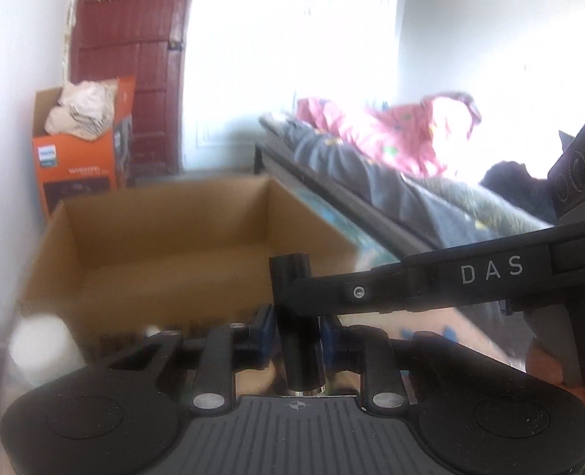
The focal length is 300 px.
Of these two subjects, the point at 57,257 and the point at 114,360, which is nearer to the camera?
the point at 114,360

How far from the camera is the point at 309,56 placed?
1.939m

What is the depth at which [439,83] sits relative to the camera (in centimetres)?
220.2

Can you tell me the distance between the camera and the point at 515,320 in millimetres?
349

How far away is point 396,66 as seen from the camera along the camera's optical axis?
96.18 inches

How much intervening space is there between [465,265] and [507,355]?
384 mm

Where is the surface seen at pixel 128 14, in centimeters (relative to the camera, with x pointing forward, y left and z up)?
(130.9, 103.5, 139.5)

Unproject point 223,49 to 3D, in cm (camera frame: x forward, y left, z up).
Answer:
(169.4, 46.0, 124.1)

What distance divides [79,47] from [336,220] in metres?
1.975

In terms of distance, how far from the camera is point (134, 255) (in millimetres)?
391

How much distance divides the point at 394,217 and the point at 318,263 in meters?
0.376

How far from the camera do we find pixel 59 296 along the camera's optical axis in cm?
25.4

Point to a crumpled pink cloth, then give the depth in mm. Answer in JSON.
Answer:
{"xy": [399, 133], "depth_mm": 914}

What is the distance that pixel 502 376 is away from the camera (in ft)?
0.195

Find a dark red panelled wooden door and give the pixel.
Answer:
(135, 77)

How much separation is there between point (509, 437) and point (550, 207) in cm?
86.6

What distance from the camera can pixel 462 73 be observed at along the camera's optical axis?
6.552 feet

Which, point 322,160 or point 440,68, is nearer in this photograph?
point 322,160

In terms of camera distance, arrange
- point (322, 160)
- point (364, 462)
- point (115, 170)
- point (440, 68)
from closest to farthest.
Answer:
point (364, 462) < point (322, 160) < point (115, 170) < point (440, 68)
